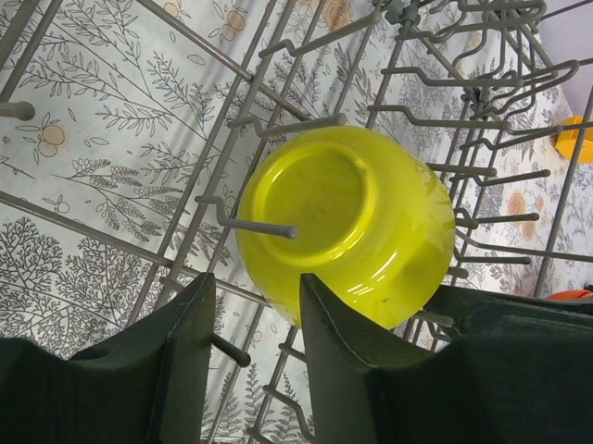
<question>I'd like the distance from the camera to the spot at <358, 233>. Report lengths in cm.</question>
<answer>Approximately 16.5 cm.</answer>
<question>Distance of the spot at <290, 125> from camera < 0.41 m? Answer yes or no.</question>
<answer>Yes.</answer>
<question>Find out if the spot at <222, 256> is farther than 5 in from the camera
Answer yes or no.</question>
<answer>Yes.</answer>
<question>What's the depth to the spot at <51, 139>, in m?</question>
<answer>Approximately 0.189 m.</answer>
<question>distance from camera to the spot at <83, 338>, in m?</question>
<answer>Approximately 0.204 m.</answer>
